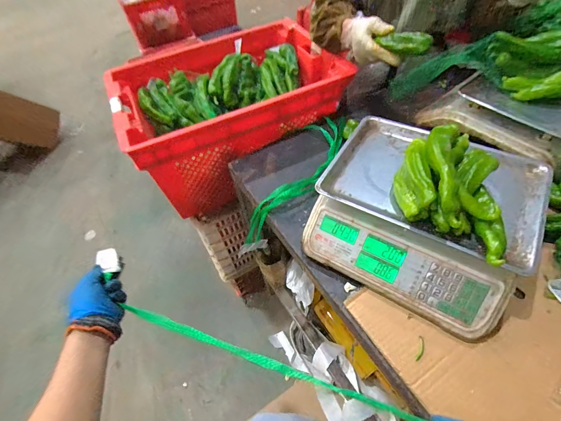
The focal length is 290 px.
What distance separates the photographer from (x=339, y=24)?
740mm

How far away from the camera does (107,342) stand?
0.411 m

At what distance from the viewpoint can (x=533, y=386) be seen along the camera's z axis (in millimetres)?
423

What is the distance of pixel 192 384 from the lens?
1.195 metres

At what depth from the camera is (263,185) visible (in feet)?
2.350

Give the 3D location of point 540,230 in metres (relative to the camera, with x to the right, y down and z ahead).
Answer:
(0.386, 0.030, 0.434)

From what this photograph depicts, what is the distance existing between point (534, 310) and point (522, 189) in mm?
201

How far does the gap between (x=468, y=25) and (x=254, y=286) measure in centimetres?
122.7

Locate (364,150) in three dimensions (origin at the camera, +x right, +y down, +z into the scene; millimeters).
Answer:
(164, -117, 573)

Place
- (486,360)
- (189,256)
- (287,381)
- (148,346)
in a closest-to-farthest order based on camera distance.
1. (486,360)
2. (287,381)
3. (148,346)
4. (189,256)

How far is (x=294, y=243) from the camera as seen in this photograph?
0.595 m

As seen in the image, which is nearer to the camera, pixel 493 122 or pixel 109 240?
pixel 493 122

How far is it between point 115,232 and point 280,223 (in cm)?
135.0

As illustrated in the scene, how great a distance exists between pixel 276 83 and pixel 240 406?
1.174 metres

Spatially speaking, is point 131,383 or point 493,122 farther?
point 131,383

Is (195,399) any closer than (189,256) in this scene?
Yes

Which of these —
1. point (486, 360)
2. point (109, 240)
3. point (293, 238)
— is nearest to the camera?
point (486, 360)

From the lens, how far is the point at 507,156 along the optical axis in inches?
20.98

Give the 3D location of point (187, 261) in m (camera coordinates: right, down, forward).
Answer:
(-0.578, 0.317, 1.809)

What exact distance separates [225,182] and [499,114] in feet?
2.251

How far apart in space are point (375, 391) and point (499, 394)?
73.1 centimetres

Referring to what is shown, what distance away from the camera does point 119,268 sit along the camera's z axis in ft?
1.606

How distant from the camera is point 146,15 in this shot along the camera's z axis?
74.65 inches
